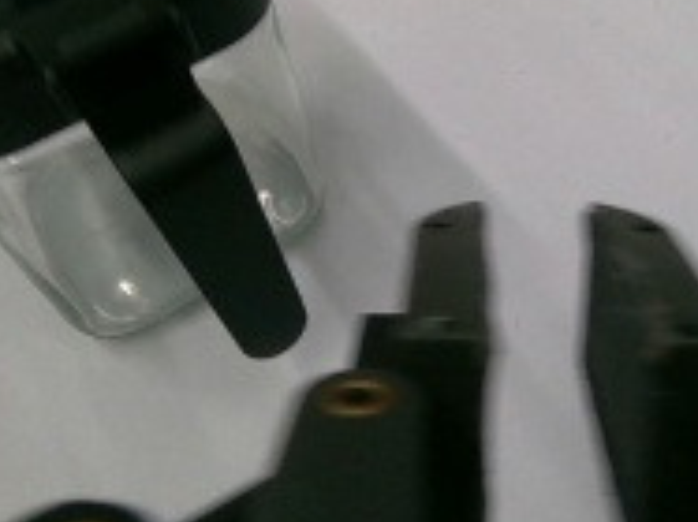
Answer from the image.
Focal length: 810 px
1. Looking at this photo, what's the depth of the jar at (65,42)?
13.4 centimetres
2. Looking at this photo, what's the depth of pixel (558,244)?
19.8 centimetres
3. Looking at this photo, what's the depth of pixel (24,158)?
15.5 centimetres
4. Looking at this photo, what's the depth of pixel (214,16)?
15.0 centimetres
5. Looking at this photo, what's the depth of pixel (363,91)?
23.9 centimetres
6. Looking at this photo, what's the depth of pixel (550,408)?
17.5 centimetres
